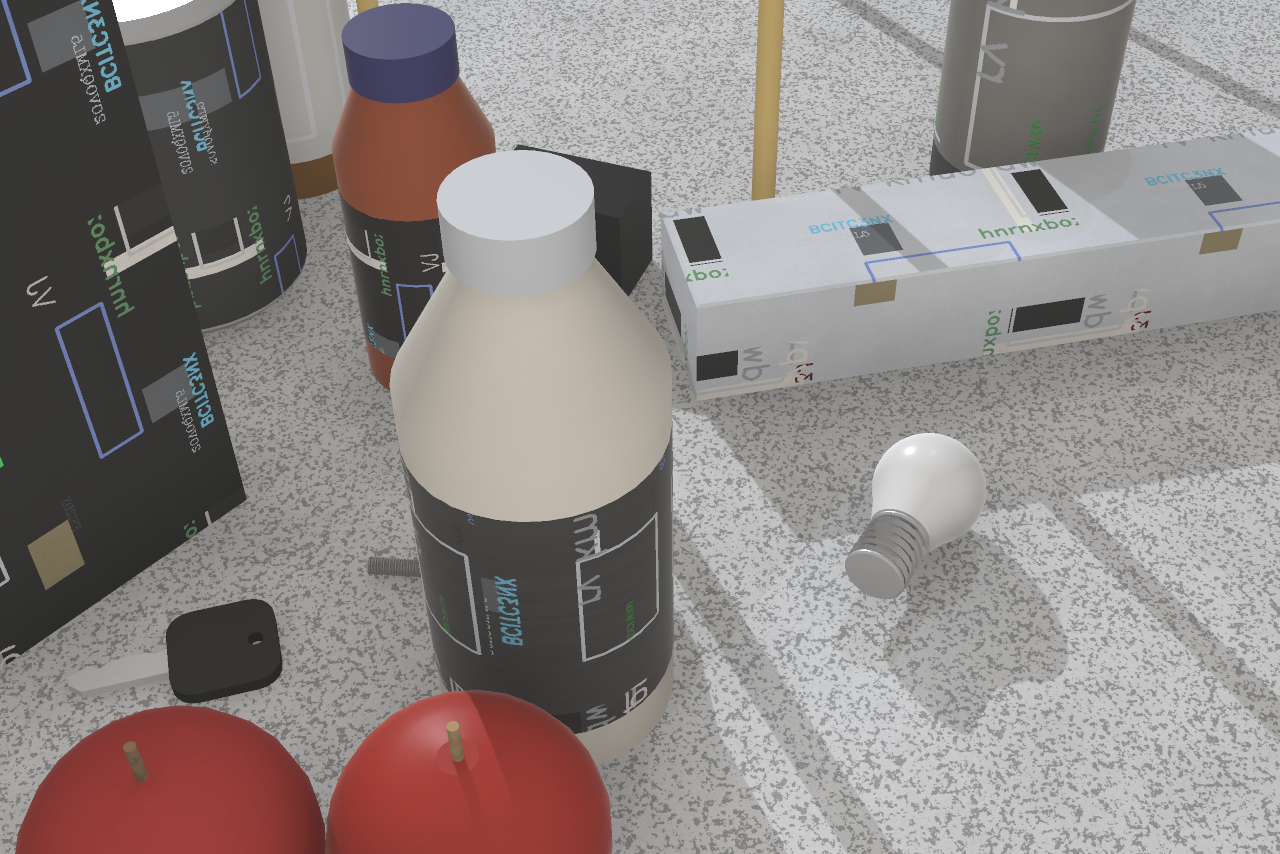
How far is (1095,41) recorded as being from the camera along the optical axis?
494 millimetres

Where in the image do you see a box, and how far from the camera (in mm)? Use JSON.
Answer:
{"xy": [972, 263], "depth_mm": 463}

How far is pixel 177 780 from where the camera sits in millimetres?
312

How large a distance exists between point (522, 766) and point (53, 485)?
0.15 m

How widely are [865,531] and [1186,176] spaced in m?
0.17

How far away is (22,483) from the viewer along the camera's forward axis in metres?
0.38

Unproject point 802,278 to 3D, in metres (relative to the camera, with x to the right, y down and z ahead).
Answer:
(0.047, -0.043, 0.459)

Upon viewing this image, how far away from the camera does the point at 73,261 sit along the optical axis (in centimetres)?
36.5

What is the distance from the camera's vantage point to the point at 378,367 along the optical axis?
1.573ft

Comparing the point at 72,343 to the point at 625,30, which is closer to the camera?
the point at 72,343

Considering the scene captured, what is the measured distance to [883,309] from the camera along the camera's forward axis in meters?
0.47

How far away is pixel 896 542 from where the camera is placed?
1.324ft

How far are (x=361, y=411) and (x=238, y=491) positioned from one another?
49 mm

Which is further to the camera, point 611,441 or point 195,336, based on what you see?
point 195,336

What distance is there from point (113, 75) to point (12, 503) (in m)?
0.11

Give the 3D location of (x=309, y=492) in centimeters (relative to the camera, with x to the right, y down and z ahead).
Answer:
(-9.5, 1.9, 45.1)

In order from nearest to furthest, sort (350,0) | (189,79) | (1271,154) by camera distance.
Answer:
(189,79) → (1271,154) → (350,0)

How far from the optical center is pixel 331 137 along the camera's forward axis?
54.8 centimetres
